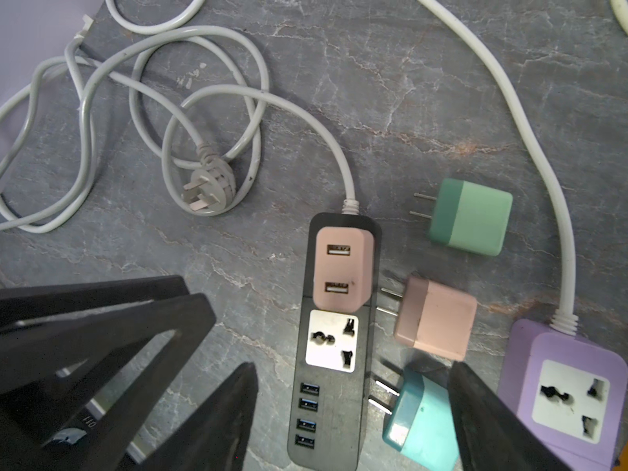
How should I move — left/right, up/down — so the gripper aims at the black power strip at (334, 407)? (in inches)
Answer:
left: 0.4, then down: 3.6
What move do the gripper fingers need, in their own frame, to reach the pink plug at (340, 269)? (in inches)
Answer:
left: 0.2, then up: 0.3, then forward: 2.0
